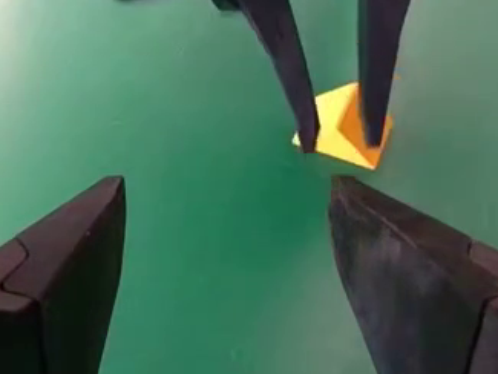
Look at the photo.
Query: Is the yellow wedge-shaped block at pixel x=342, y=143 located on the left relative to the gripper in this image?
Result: no
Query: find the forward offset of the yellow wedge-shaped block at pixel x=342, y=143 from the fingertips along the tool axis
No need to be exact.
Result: Still 4 in.
